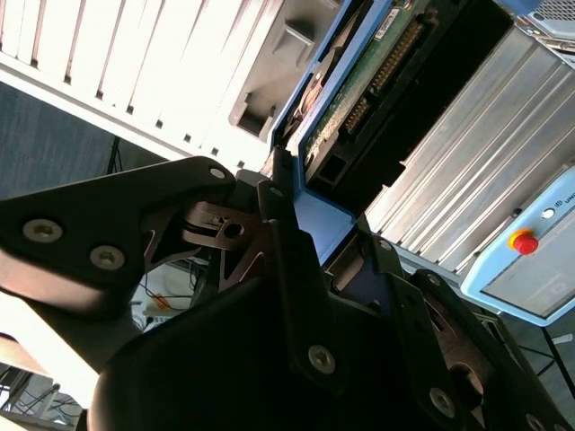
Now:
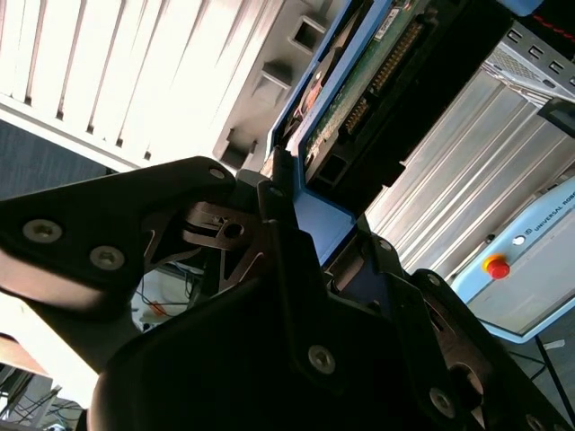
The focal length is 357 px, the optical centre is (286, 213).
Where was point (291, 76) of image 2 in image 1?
[313, 35]
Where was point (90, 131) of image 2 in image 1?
[99, 97]
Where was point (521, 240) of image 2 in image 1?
[550, 213]
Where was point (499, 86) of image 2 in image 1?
[532, 45]
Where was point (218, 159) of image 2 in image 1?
[234, 127]
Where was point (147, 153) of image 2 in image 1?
[159, 121]
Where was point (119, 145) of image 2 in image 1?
[129, 111]
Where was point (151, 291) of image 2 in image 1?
[154, 284]
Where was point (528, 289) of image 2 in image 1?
[554, 268]
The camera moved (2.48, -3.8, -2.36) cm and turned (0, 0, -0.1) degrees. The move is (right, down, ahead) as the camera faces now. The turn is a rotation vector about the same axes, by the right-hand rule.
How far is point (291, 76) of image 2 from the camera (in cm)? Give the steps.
In image 1: (313, 35)
Lens distortion: small
Corrected for the turn = (313, 35) rotated by (0, 0, 0.1) degrees = (313, 35)
Disparity in y = 35 - 76 = -41 px
Pixels from centre = 35 - 213 = -178 px
Depth = (focal length * move down - pixels from centre * move ahead) / disparity = (357 * (-3.8) - (-178) * (-2.36)) / (-41) = (-1356.6 - 420.08) / (-41) = -1776.68 / (-41) = 43.3 cm
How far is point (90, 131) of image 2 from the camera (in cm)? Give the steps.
In image 1: (99, 97)
Lens distortion: small
Corrected for the turn = (99, 97) rotated by (0, 0, 0.1) degrees = (99, 97)
Disparity in y = 97 - 131 = -34 px
Pixels from centre = 97 - 213 = -116 px
Depth = (focal length * move down - pixels from centre * move ahead) / disparity = (357 * (-3.8) - (-116) * (-2.36)) / (-34) = (-1356.6 - 273.76) / (-34) = -1630.36 / (-34) = 48.0 cm
